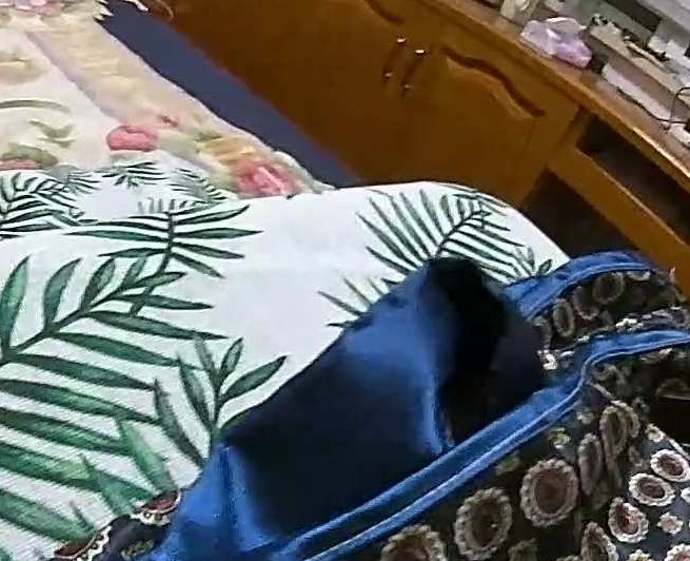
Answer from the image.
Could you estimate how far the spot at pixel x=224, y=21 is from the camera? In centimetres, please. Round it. 175
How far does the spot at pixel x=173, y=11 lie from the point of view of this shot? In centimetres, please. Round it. 189
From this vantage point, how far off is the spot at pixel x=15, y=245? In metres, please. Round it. 0.18
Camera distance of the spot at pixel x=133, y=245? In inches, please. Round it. 8
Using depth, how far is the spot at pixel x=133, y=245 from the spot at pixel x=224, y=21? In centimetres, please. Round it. 174
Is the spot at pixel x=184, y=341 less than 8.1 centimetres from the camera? No
